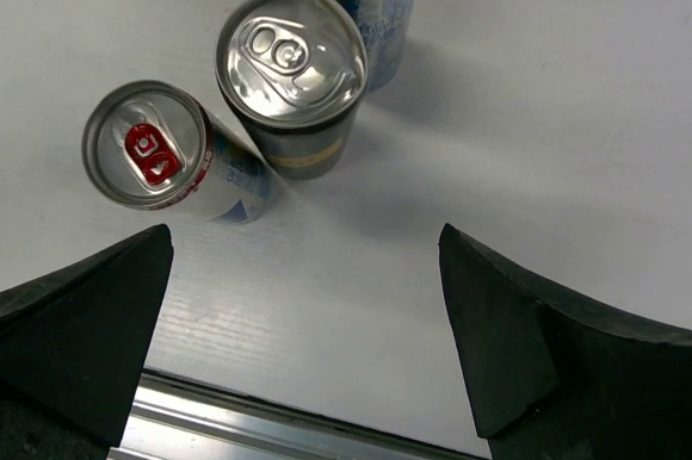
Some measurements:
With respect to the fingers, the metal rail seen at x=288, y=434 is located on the left.
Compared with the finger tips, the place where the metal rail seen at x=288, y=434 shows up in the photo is lower.
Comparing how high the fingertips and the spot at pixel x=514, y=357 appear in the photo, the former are higher.
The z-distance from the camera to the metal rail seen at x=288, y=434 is 288 mm.
